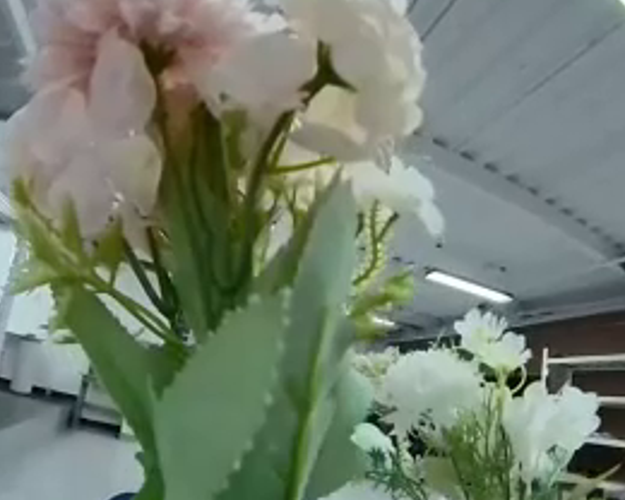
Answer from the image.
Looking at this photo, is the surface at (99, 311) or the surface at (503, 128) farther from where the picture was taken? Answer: surface at (503, 128)
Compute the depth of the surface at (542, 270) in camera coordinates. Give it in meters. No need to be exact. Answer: 4.01
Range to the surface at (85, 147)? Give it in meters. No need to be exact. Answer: 0.09
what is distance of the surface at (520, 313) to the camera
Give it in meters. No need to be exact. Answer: 4.53
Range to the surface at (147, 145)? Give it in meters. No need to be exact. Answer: 0.09
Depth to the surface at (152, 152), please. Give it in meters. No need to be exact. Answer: 0.09
